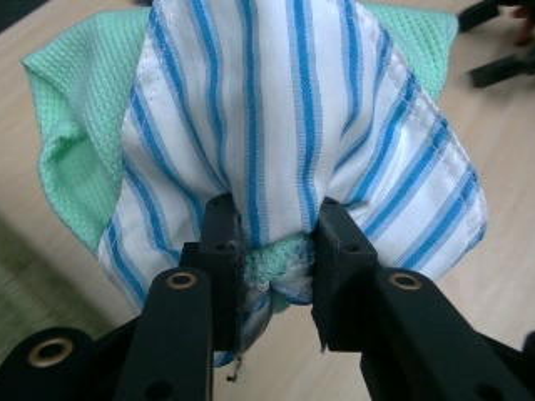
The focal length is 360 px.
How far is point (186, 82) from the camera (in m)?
0.094
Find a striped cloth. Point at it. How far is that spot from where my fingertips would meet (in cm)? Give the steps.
Where the fingertips would meet: pixel (272, 221), depth ≈ 11.2 cm
Striped cloth: pixel (285, 116), depth ≈ 8.2 cm
Forward = object depth − fingertip depth = 8.2 − 11.2 = -3.0 cm
Right of the fingertips ≈ 0.0 cm
Down from the fingertips ≈ -2.6 cm
Distance = √(forward² + right² + down²) = √((-3.0)² + 0.0² + (-2.6)²) = 4.0 cm
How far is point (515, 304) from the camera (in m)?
0.273
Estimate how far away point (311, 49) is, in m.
0.082
